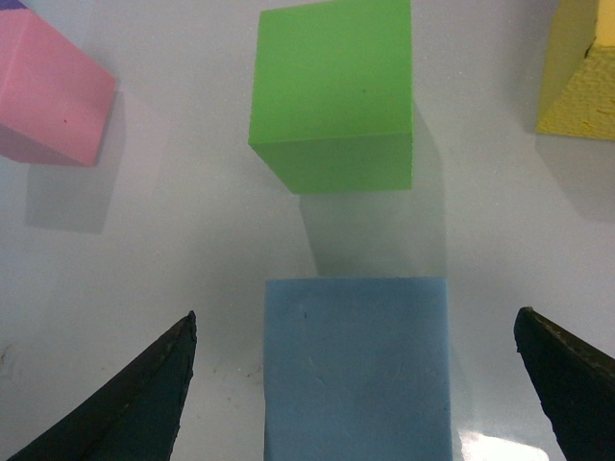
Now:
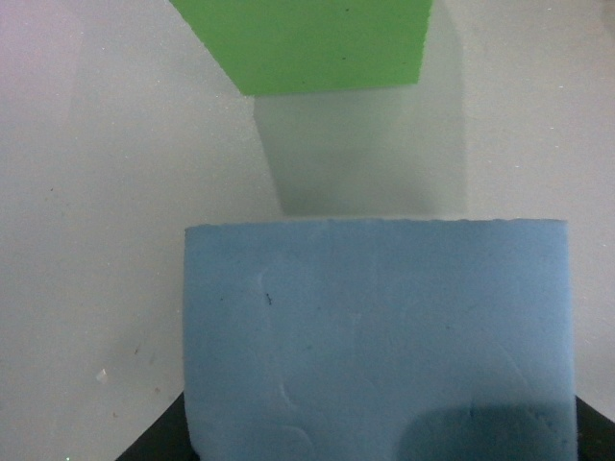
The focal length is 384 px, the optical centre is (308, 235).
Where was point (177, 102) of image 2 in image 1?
[246, 195]
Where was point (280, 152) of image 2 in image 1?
[317, 232]
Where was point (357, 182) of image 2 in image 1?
[371, 255]
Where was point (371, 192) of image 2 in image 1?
[380, 262]
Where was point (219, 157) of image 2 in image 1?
[274, 235]
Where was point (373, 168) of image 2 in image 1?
[381, 245]
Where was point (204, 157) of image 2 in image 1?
[264, 234]
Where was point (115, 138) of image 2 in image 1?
[202, 219]
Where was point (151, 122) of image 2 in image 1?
[227, 208]
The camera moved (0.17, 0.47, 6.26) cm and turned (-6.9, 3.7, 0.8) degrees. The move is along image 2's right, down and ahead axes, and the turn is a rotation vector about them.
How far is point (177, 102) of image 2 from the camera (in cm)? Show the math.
Match in image 1: (246, 195)
Lens distortion: small
With the camera's turn undone = (246, 195) rotated by (6.9, -3.7, -0.8) degrees = (218, 148)
Shift in y = 148 - 102 = 46 px
Pixels from centre = 148 - 235 = -87 px
Depth = (focal length * move down - pixels from centre * move ahead) / shift = (384 * 0.47 - (-87) * 6.26) / 46 = (180.48 - (-544.62)) / 46 = 725.1 / 46 = 15.8 cm
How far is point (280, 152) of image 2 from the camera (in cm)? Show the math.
Match in image 1: (317, 232)
Lens distortion: small
With the camera's turn undone = (317, 232) rotated by (6.9, -3.7, -0.8) degrees = (292, 186)
Shift in y = 186 - 152 = 34 px
Pixels from centre = 186 - 235 = -49 px
Depth = (focal length * move down - pixels from centre * move ahead) / shift = (384 * 0.47 - (-49) * 6.26) / 34 = (180.48 - (-306.74)) / 34 = 487.22 / 34 = 14.3 cm
